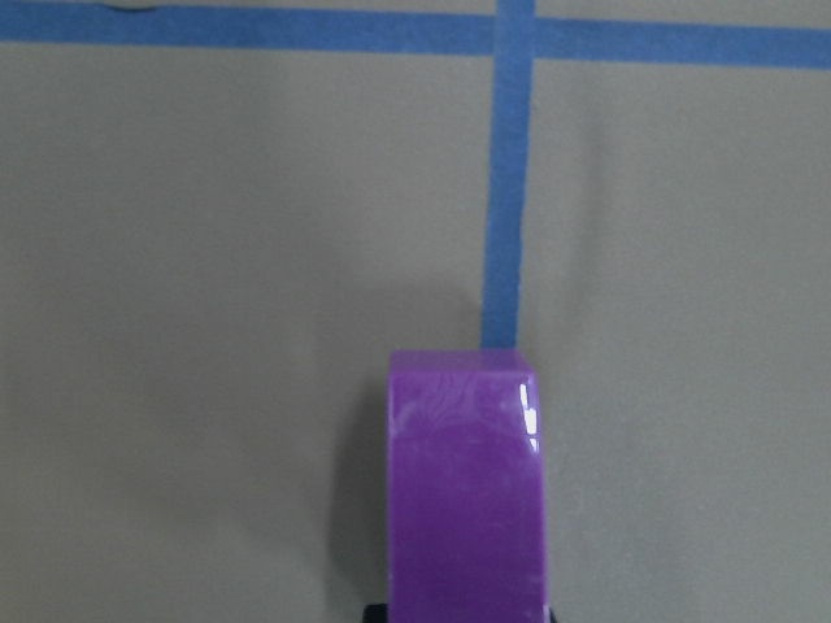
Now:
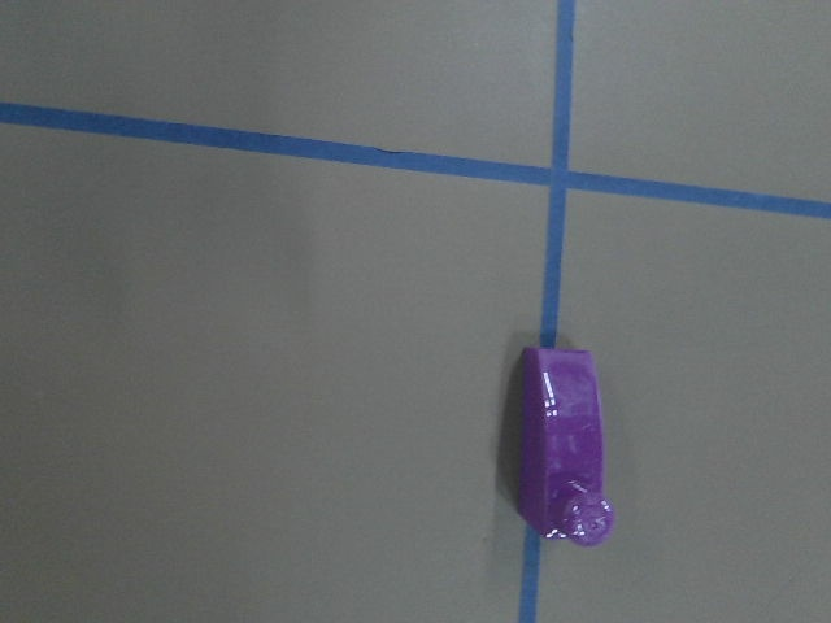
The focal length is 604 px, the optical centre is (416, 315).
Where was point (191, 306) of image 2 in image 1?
out of view
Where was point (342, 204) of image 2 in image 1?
[34, 133]
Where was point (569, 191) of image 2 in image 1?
[537, 61]
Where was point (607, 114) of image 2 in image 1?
out of view
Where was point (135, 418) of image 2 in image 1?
out of view
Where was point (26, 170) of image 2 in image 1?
out of view
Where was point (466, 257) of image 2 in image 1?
[310, 229]
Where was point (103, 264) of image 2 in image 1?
out of view
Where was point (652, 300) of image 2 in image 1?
[729, 296]
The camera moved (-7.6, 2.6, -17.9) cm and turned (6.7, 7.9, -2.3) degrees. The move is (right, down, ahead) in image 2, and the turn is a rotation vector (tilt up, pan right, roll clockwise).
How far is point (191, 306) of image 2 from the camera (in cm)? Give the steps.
Same point in image 1: out of view, so can't triangulate
Depth: about 31.0 cm
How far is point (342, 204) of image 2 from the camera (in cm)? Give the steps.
Same point in image 1: (34, 133)
Lens distortion: small
Without the rotation = (34, 133) rotated by (-6.7, -7.9, 2.3) degrees = (-73, 175)
Disparity in x = -73 - 342 = -415 px
Pixels from centre = -73 - 416 = -489 px
Depth = (focal length * move right - pixels from centre * move ahead) / disparity = (604 * (-7.6) - (-489) * (-17.9)) / (-415) = (-4590.4 - 8753.1) / (-415) = -13343.5 / (-415) = 32.2 cm
